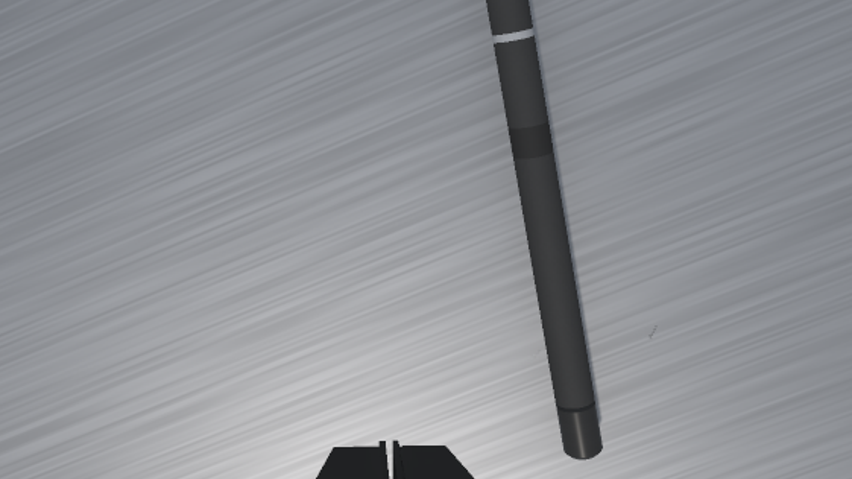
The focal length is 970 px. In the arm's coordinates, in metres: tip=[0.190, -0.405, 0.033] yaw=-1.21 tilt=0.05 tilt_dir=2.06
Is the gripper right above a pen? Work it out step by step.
Pen: pixel (538, 181)
Spot straight below the gripper: (388, 252)
Error right in the picture: about 0.032 m
Error up in the picture: about 0.018 m
Picture right, in the arm's axes = (cos(yaw), sin(yaw)) = (cos(-1.21), sin(-1.21)) = (0.353, -0.936)
Picture up, in the arm's axes = (-sin(yaw), cos(yaw)) = (0.936, 0.353)
Move = error right * picture right + error up * picture up = 0.032 * (0.353, -0.936) + 0.018 * (0.936, 0.353) = (0.028, -0.024) m
Goal = tip + move = (0.190, -0.405) + (0.028, -0.024) = (0.218, -0.429) m
Distance to move = sqrt(0.028^2 + (-0.024)^2) = 0.037 m
Lined up (within 0.02 m)? 0.037 >= 0.02, so no
